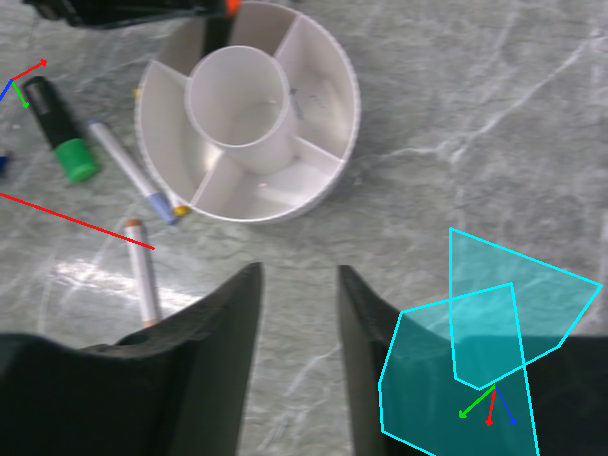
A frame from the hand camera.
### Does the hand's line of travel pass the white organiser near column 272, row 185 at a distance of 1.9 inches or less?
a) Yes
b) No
b

